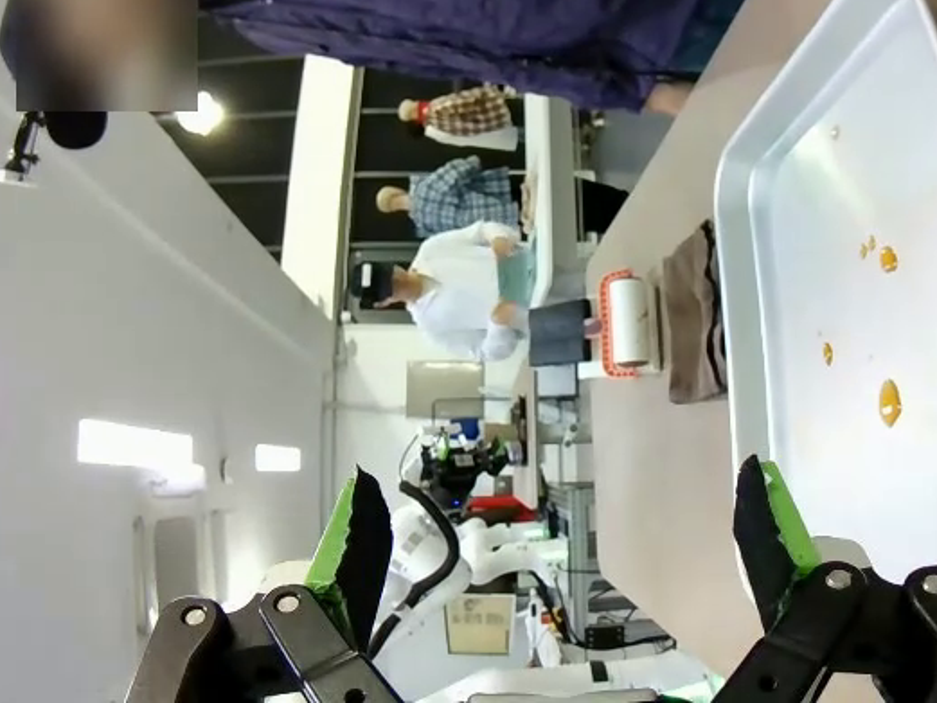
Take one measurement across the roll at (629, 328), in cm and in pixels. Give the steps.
Real span ≈ 10.9 cm
Edge pixels: (629, 277), (629, 367)
Span in pixels = 367 - 277 = 90 px
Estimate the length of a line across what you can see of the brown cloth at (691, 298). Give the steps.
Real span ≈ 16.2 cm
Edge pixels: (687, 237), (699, 399)
Span in pixels = √((699 - 687)² + (399 - 237)²) = 162 px
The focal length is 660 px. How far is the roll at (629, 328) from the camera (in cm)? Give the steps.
Depth = focal length · real span / span in pixels = 660 · 10.9 / 90 = 79.9 cm
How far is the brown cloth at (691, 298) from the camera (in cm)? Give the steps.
Depth = focal length · real span / span in pixels = 660 · 16.2 / 162 = 66.0 cm
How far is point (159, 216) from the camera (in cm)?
280.3
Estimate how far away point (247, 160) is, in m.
5.267
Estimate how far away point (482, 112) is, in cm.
417.8
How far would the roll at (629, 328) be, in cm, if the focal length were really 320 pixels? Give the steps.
Depth = focal length · real span / span in pixels = 320 · 10.9 / 90 = 38.8 cm
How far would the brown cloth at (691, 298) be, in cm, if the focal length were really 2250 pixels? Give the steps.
Depth = focal length · real span / span in pixels = 2250 · 16.2 / 162 = 225.0 cm
